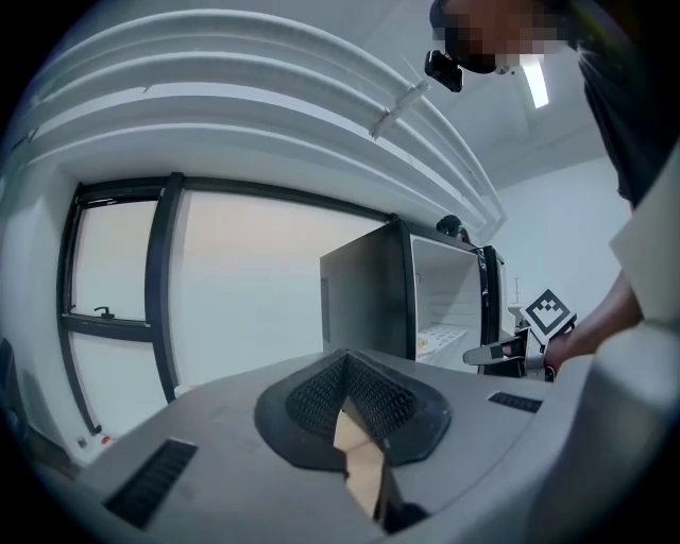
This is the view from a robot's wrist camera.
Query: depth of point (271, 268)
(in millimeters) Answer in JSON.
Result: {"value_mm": 900}
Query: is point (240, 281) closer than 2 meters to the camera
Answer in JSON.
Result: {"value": true}
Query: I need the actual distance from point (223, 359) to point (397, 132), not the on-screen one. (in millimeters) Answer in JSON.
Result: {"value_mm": 1629}
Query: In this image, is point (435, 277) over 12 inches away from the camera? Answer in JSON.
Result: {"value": true}
